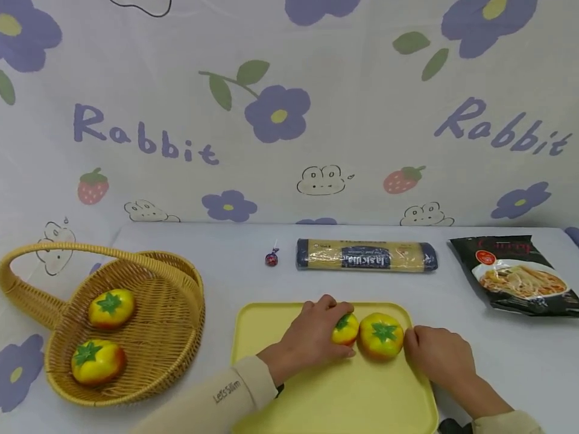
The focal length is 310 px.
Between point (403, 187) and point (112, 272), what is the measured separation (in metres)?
0.592

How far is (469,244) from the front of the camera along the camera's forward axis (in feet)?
2.119

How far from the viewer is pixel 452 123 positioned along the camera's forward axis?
0.523 m

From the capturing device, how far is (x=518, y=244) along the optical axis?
63.6 cm

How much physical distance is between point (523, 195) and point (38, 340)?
95.9cm

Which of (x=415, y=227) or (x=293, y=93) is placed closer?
(x=293, y=93)

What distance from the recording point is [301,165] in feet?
1.948

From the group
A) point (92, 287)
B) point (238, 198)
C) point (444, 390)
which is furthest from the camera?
point (238, 198)

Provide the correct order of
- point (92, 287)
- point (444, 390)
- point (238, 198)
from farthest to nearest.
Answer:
1. point (238, 198)
2. point (92, 287)
3. point (444, 390)

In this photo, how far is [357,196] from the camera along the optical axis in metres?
0.652

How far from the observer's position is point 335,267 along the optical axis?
629mm

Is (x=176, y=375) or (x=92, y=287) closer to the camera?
(x=176, y=375)

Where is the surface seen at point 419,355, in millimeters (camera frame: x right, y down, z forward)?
(197, 232, 478)

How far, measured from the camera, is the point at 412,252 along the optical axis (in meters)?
0.628

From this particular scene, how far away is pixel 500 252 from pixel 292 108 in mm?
496

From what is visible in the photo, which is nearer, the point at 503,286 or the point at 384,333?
the point at 384,333

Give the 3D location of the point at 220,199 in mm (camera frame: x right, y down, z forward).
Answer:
(-150, -42, 683)

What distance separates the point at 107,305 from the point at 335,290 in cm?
41.1

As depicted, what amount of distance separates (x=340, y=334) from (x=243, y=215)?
362 mm

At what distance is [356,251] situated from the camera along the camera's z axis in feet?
2.089

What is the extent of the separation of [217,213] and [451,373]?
0.542 metres

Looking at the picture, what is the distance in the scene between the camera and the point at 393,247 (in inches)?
25.20

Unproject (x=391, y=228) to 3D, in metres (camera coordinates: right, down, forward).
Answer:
(0.230, 0.030, 0.715)
